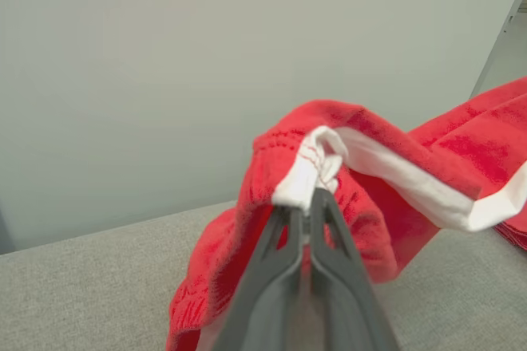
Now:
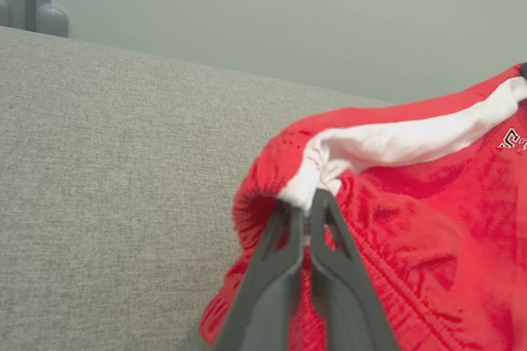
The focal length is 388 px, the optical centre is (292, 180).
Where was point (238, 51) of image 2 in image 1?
[164, 159]
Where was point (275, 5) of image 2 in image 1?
[184, 110]
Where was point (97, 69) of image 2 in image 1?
[24, 308]
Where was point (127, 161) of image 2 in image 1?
out of view
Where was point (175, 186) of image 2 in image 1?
out of view
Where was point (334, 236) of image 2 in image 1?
on the gripper
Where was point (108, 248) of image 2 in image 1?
out of view
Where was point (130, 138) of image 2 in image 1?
out of view
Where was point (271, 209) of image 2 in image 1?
on the gripper
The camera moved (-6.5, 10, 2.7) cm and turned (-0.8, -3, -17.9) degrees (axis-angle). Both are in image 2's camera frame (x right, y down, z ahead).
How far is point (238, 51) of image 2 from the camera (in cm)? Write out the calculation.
Match in image 1: (164, 159)
Lens distortion: small
Without the rotation = (164, 159) rotated by (0.8, 3, 17.9) degrees = (199, 119)
Parallax in y = 119 − 51 = 68 px
Pixels from centre = 119 − 180 = -61 px
Depth = (focal length × move down − pixels from centre × move ahead) ÷ parallax = (388 × 10 − (-61) × 2.7) ÷ 68 = (3880 − (-164.7)) ÷ 68 = 4044.7 ÷ 68 = 59.5 cm
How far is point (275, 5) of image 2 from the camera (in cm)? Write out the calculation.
Match in image 1: (184, 110)
Lens distortion: small
Without the rotation = (184, 110) rotated by (0.8, 3, 17.9) degrees = (232, 79)
Parallax in y = 79 − 5 = 74 px
Pixels from centre = 79 − 180 = -101 px
Depth = (focal length × move down − pixels from centre × move ahead) ÷ parallax = (388 × 10 − (-101) × 2.7) ÷ 74 = (3880 − (-272.7)) ÷ 74 = 4152.7 ÷ 74 = 56.1 cm
